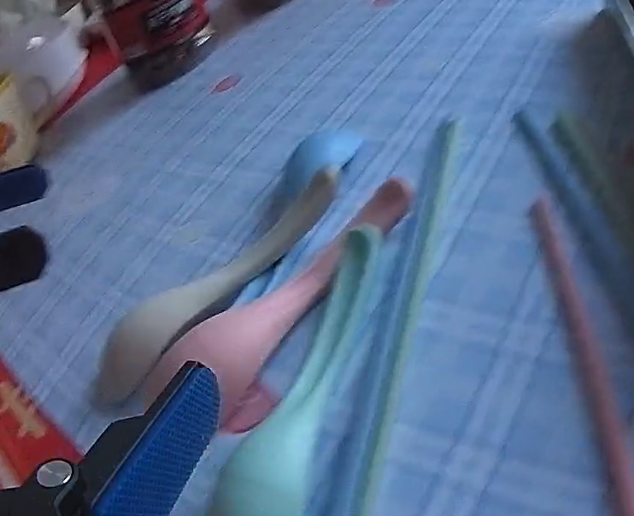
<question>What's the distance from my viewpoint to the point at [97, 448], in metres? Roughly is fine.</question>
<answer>The depth is 0.09 m.</answer>
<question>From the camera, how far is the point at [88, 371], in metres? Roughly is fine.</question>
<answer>Roughly 0.25 m from the viewpoint.</answer>
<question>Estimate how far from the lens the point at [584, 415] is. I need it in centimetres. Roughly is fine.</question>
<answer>Close to 15 cm.</answer>
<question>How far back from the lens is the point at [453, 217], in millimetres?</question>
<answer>Somewhere near 227 mm.</answer>
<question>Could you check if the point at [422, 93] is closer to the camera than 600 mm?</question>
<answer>yes</answer>
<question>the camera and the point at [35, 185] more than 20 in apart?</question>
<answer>no</answer>
